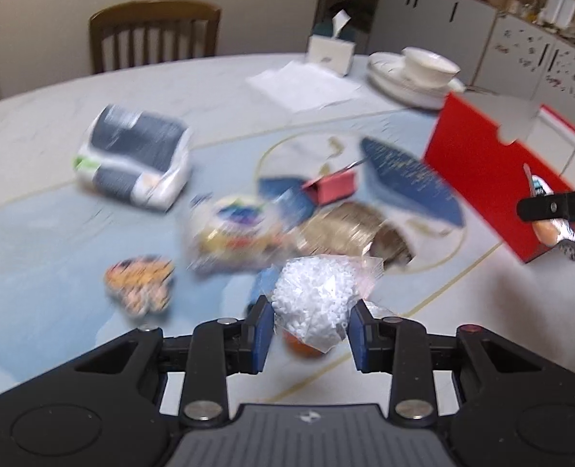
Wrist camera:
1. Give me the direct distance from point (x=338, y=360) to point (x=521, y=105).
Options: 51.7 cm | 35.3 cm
51.7 cm
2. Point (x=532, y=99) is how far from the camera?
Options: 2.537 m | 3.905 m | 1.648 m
1.648 m
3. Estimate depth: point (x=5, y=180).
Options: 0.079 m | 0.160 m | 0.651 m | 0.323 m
0.323 m
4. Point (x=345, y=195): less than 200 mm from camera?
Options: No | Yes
No
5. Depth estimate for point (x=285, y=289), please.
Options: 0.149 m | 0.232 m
0.149 m
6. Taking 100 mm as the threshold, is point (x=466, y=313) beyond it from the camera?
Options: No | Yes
Yes
